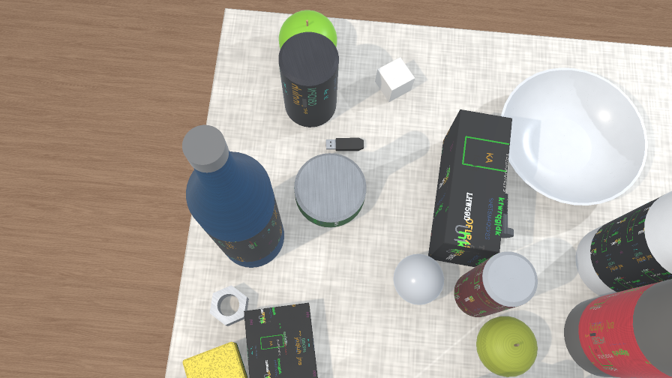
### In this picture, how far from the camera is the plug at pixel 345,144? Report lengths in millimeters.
723 mm

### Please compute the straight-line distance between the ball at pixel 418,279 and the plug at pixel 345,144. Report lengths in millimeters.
197 mm

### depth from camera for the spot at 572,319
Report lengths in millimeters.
656 mm

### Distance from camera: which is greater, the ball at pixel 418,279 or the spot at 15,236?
the spot at 15,236

